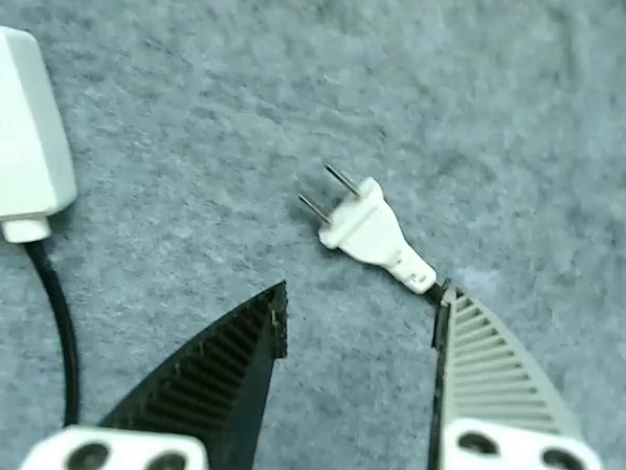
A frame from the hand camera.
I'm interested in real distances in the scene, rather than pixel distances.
Determine the distance from the spot at column 394, row 159 to the spot at column 447, row 124.

Around 0.8 inches, point to point.

Give me the direct distance from the spot at column 371, row 23 to the spot at column 393, row 109.

The distance is about 1.1 inches.

The spot at column 132, row 401 or the spot at column 394, row 159, which one's closer?

The spot at column 132, row 401, I think.

please estimate depth for the spot at column 393, row 109

I'd say 6.1 inches.

Depth of the spot at column 371, row 23 from the viewer?

Somewhere near 5.9 inches.

distance camera the spot at column 298, row 408

Roughly 6.5 inches from the viewpoint.

More than 3 inches between the camera and the spot at column 447, row 124? Yes or no?

Yes

What's the spatial distance between the spot at column 298, row 408 and the spot at column 611, row 125?

Estimated: 5.7 inches.

